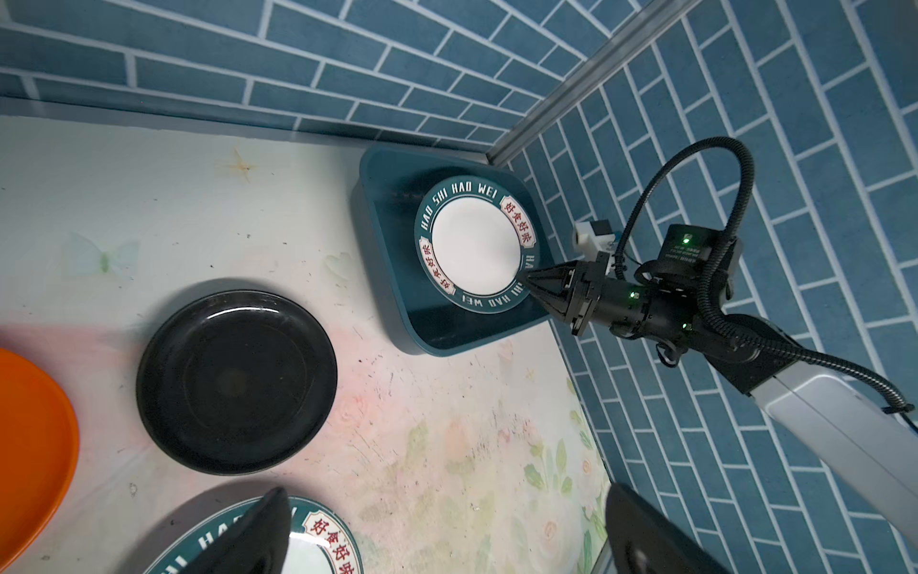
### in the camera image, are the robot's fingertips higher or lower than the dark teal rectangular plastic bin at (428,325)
The robot's fingertips are lower in the camera image.

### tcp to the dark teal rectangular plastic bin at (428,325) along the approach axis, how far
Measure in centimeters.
32.1 centimeters in the pointing direction.

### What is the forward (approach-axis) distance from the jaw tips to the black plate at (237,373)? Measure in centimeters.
Looks like 17.0 centimeters.

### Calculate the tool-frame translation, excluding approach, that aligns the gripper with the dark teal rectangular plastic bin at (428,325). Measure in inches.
Shift 1.1 inches to the left and 5.2 inches down.

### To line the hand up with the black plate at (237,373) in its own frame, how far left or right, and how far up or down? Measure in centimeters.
The alignment correction needed for the black plate at (237,373) in the gripper's own frame is 18.9 centimeters to the left and 9.1 centimeters down.

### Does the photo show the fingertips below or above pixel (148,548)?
The fingertips appear above pixel (148,548) in the photo.

